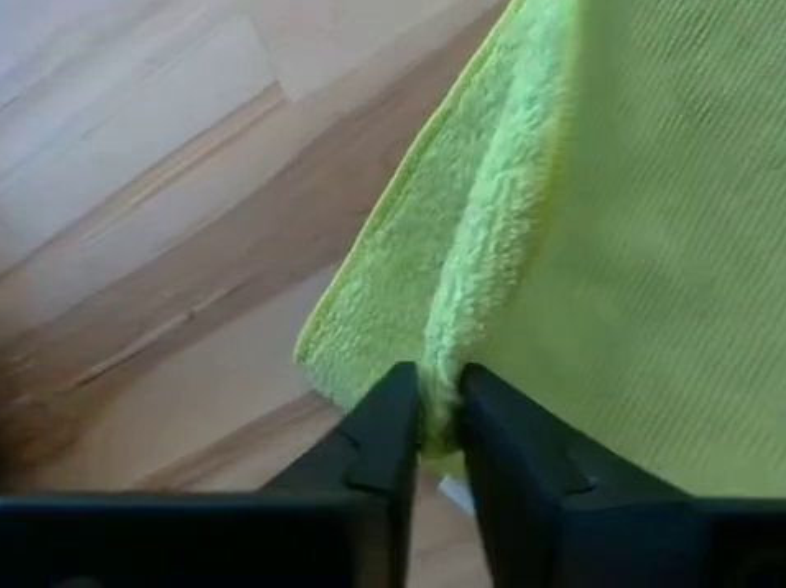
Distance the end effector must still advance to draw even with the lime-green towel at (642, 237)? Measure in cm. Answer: 4.2 cm
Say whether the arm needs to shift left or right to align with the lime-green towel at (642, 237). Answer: right
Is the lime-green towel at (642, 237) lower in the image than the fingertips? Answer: no
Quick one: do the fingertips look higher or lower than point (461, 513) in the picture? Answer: higher
